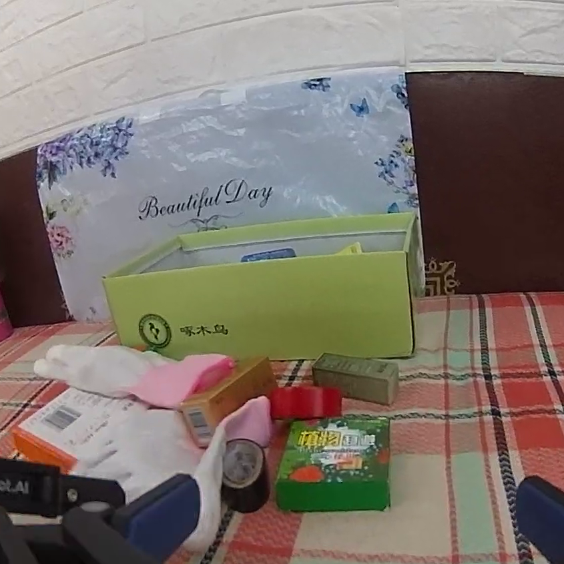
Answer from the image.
Prompt: Ranking the black tape roll @ [245, 472] and the red tape roll @ [289, 402] by distance from the camera, which comes out farther?
Response: the red tape roll

Prompt: Before I do anything, I need to know how wide the small green printed carton is.
Response: 0.059 m

Prompt: Which is at a greater distance from the camera, the small green printed carton or the light-green cardboard box @ [181, 300]?
Response: the light-green cardboard box

